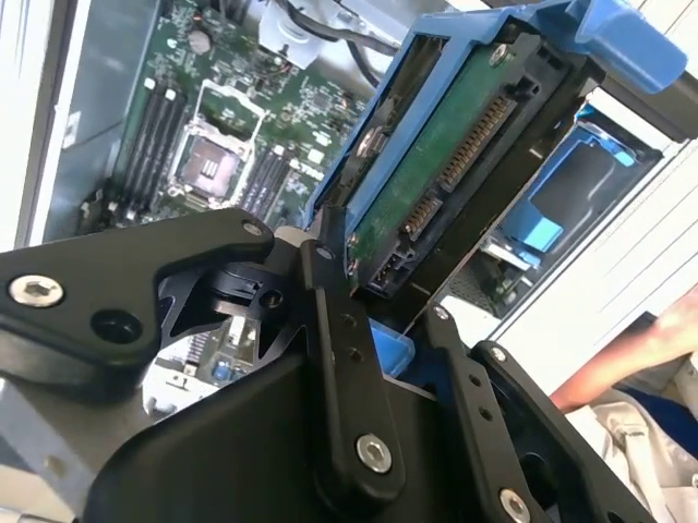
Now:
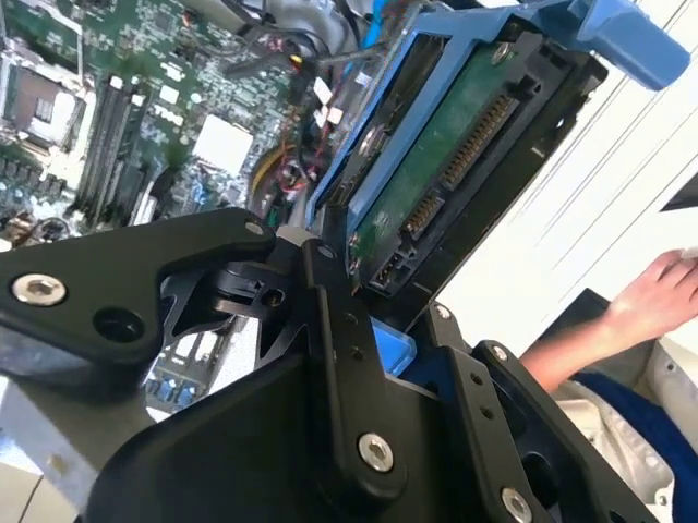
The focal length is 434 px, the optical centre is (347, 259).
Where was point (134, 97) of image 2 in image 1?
[290, 160]
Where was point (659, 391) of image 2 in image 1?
[685, 395]
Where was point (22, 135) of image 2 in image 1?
[187, 188]
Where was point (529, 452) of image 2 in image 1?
on the gripper
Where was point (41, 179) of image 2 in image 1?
hidden
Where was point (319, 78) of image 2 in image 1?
hidden
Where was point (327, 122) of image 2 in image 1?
hidden
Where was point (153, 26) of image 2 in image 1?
[311, 103]
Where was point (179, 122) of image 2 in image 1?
[321, 179]
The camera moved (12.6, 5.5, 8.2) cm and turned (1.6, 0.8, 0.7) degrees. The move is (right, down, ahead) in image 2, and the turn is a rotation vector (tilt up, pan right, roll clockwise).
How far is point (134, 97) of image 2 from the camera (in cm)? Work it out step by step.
Match in image 1: (290, 160)
Lens distortion: small
Without the rotation = (290, 160) rotated by (-1.6, -0.8, -0.7) degrees = (283, 173)
Parallax in x = 283 - 134 = 149 px
Pixels from centre = 283 - 347 = -64 px
Depth = (focal length · move right - pixels from centre · move ahead) / parallax = (434 · 12.6 - (-64) · 8.2) / 149 = (5468.4 - (-524.8)) / 149 = 5993.2 / 149 = 40.2 cm
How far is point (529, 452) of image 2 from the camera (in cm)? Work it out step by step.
Match in image 1: it moves with the camera, so can't triangulate
Depth ≈ 10.0 cm
